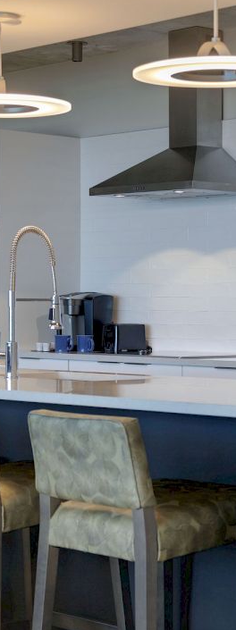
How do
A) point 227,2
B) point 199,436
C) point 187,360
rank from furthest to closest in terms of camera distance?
point 187,360 → point 227,2 → point 199,436

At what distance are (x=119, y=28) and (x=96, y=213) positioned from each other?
2.61 m

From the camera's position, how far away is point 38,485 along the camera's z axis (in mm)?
3107

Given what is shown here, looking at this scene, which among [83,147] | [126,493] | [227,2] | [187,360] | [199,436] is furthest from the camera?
[83,147]

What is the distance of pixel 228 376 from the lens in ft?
19.4

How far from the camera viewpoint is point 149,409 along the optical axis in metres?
3.08

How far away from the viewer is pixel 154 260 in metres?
7.20

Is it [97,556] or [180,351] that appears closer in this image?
[97,556]

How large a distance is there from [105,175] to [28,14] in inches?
108

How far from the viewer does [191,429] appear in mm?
3418

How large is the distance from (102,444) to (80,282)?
4794mm

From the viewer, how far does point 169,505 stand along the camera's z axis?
304 centimetres

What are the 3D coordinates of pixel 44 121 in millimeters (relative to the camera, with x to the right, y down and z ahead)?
(-520, -1367, 7746)

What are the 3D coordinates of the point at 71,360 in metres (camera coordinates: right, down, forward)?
(-0.28, 0.28, 6.78)

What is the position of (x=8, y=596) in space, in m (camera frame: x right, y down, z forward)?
(-0.40, 1.03, 3.99)

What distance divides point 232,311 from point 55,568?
150 inches

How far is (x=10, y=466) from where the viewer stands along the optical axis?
375 centimetres

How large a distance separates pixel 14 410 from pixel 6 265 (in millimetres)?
3160

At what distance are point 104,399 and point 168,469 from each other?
45 cm

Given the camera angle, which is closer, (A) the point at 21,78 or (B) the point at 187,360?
(B) the point at 187,360

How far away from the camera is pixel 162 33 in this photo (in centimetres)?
683

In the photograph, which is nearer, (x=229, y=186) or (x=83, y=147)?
(x=229, y=186)

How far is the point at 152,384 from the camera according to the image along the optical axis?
145 inches
